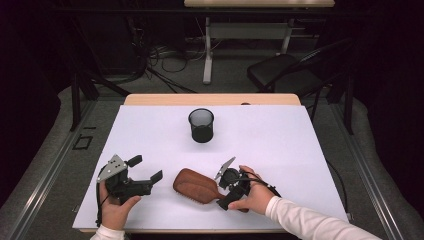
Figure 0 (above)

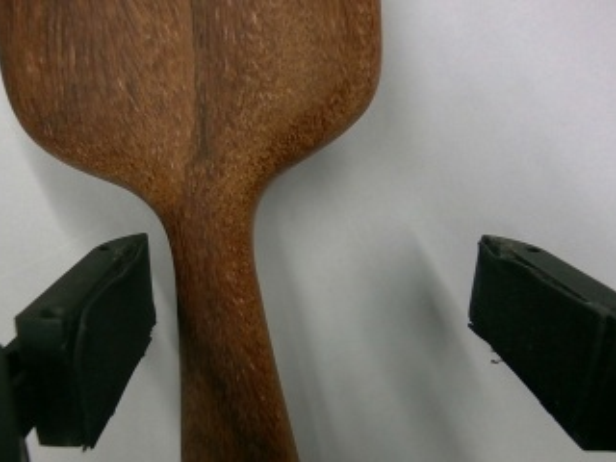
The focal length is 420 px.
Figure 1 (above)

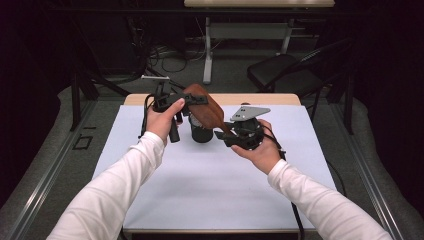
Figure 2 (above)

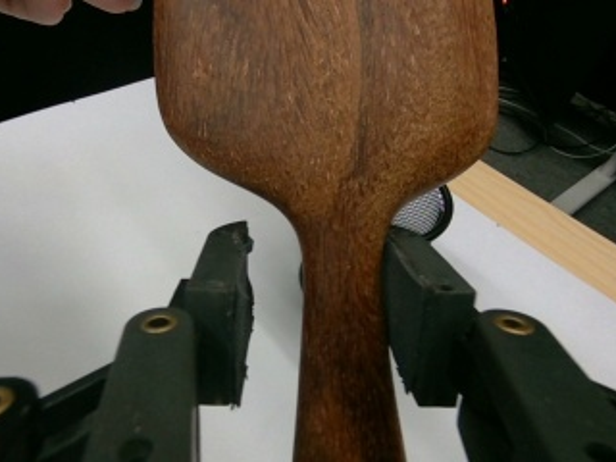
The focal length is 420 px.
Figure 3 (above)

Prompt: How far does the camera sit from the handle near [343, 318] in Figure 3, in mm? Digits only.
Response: 83

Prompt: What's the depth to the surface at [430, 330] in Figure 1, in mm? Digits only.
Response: 114

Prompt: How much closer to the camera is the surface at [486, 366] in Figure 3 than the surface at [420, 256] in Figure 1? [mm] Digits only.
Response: 52

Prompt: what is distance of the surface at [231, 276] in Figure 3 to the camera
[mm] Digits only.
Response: 76

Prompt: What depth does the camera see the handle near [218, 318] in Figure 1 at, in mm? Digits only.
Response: 86

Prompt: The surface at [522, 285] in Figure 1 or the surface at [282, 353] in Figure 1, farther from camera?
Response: surface at [282, 353] in Figure 1

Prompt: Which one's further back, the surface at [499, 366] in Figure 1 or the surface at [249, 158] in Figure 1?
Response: surface at [499, 366] in Figure 1

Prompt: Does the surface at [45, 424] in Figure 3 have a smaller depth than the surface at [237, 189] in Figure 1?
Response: yep

